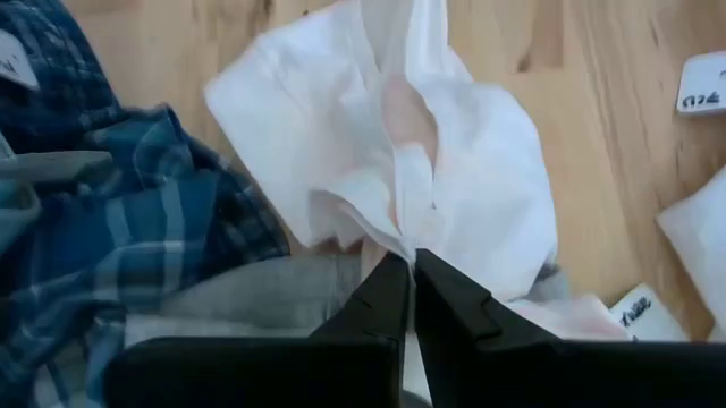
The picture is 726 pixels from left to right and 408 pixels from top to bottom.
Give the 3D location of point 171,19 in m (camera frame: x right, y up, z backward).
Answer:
(-0.122, 0.118, -0.228)

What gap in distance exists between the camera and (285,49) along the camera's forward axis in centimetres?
18.0

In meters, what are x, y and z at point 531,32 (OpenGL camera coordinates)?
(0.095, 0.102, -0.210)

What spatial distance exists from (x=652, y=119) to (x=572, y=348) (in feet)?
0.71

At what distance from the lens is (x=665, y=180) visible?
0.19m

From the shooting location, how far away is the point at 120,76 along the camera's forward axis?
0.22 metres

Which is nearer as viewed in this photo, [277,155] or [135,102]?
[277,155]

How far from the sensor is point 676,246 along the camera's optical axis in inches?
6.78

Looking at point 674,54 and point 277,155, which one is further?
point 674,54

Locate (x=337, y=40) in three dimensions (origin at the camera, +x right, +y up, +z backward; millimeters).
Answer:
(-14, 84, -183)

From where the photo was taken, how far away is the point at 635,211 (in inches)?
7.26

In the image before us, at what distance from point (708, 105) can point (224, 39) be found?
0.27 meters

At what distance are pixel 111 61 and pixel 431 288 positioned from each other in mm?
248

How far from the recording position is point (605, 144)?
7.60 inches

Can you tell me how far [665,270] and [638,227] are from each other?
0.02m

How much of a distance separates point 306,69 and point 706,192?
0.639 ft

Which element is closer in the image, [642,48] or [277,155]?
[277,155]

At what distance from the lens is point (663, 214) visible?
0.18m

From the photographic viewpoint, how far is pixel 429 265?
3.58 inches

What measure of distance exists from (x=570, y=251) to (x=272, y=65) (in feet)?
0.57

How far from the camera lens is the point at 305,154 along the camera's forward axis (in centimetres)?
16.9
